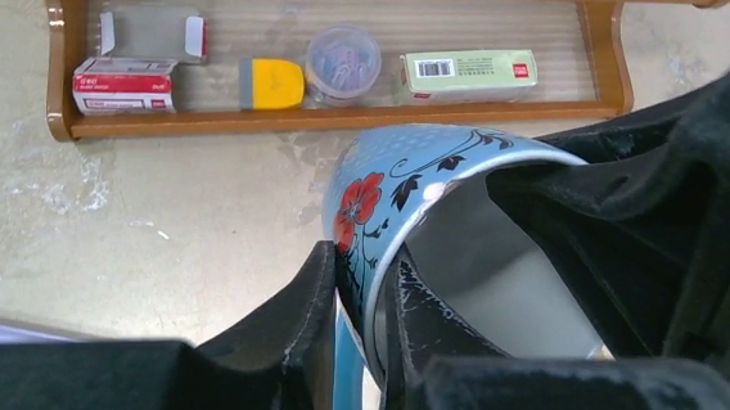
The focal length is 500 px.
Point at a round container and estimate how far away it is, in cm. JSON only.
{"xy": [343, 66], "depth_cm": 42.1}
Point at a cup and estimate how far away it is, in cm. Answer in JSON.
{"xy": [406, 185], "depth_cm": 12.4}
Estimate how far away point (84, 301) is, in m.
0.369
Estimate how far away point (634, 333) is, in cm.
12.7
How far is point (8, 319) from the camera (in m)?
0.356
